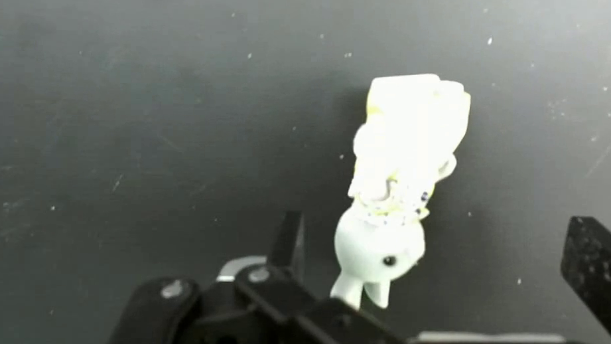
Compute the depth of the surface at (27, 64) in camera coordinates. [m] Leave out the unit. 0.198
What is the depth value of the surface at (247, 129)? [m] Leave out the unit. 0.199
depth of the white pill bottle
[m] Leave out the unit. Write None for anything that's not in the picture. None
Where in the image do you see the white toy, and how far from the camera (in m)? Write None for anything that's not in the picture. (407, 133), 0.161 m
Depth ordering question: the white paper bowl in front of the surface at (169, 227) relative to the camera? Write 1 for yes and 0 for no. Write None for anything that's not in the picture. None
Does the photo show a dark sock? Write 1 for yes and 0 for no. 0
